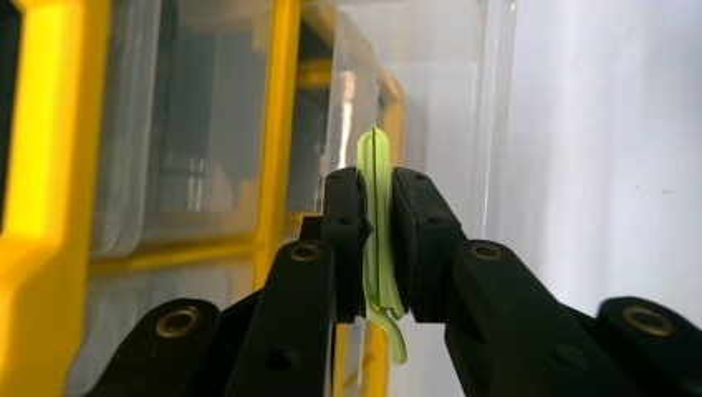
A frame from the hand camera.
The thin green clip located at x=378, y=224 sits 94 millimeters from the camera.
The segment joining the thin green clip located at x=378, y=224 and the surface at x=596, y=100 has a length of 303 millimeters.
Of the surface at x=464, y=38 and the surface at x=353, y=207, the camera is farther from the surface at x=464, y=38.
As the crow flies, the surface at x=464, y=38 to the surface at x=353, y=207 is 318 millimeters.
Measured point to point, the surface at x=452, y=149 and the surface at x=558, y=166 are 91 millimeters apart.
